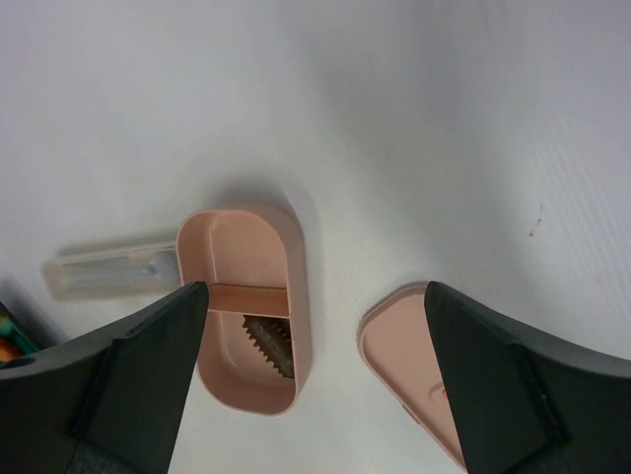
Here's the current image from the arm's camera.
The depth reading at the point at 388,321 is 32.2 centimeters.
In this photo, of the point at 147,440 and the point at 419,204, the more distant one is the point at 419,204.
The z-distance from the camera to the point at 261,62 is 29.8 centimeters.
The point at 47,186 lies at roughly 41.0 centimeters from the camera.
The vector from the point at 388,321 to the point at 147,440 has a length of 24.5 centimeters.
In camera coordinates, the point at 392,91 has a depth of 27.4 centimeters.
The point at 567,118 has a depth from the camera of 24.4 centimeters.
